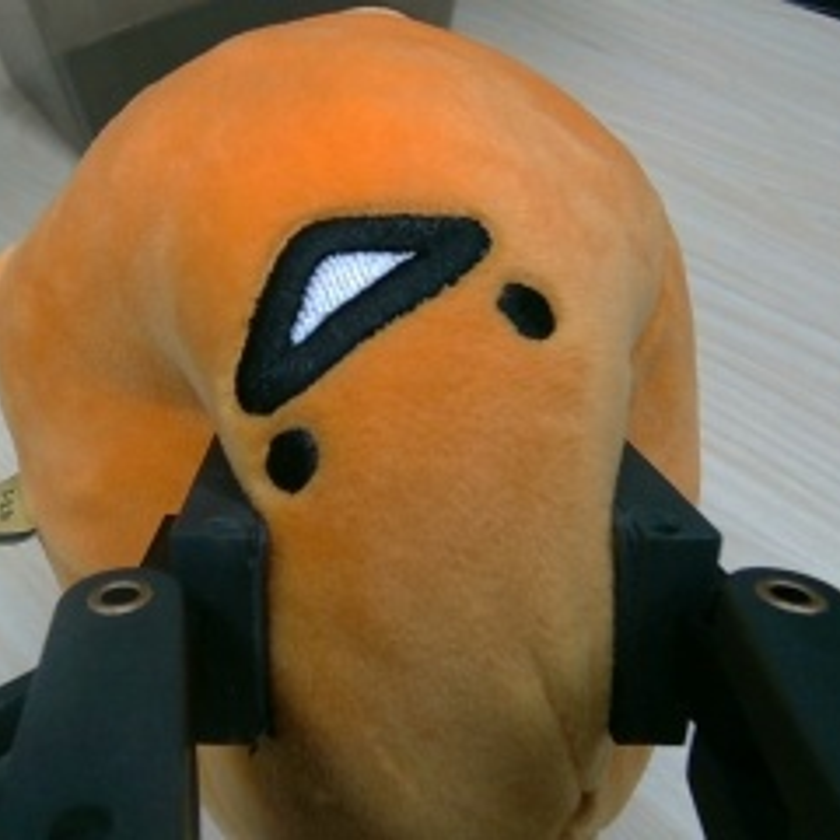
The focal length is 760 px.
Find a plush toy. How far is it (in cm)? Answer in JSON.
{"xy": [337, 274], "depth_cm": 7.1}
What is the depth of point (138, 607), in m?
0.067
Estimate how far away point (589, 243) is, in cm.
7.3
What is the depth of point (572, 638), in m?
0.069
